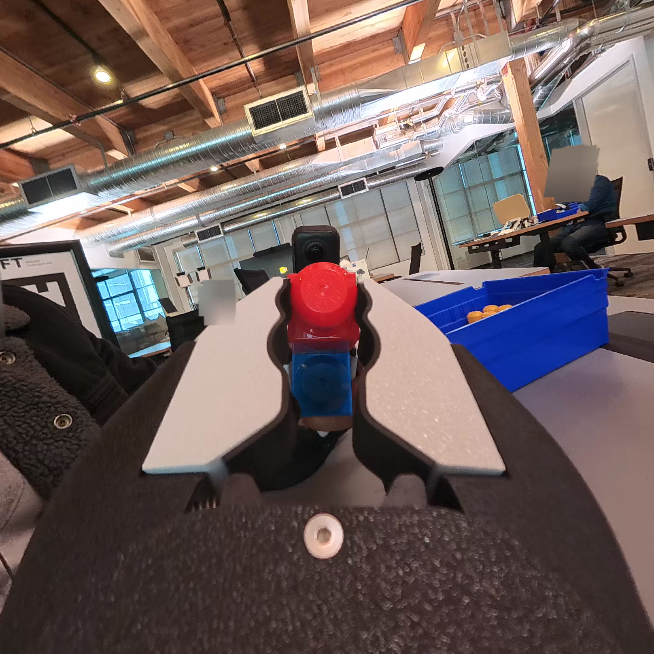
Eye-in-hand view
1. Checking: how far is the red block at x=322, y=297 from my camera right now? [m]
0.124 m.
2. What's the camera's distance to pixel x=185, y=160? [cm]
Around 355.4 cm.
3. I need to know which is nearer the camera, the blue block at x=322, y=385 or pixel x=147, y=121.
The blue block at x=322, y=385, I think.
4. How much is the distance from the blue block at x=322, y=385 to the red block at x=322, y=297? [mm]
Around 41 mm.
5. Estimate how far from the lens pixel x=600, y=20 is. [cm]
That's 300.4 cm.
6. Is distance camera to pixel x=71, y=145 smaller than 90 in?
No.
